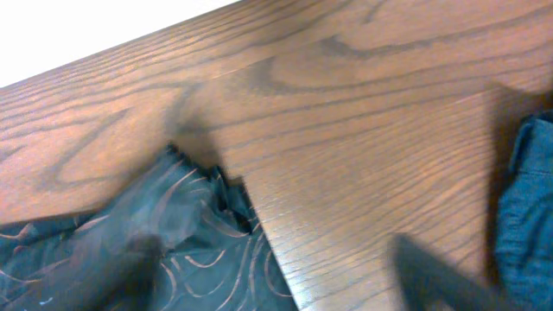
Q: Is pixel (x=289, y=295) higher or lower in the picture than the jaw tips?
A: lower
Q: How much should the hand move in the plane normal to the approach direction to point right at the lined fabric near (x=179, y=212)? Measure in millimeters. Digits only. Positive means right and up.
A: -87, -82
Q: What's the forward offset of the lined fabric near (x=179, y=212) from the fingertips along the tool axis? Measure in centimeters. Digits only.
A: 13.6
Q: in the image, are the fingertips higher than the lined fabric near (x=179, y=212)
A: no
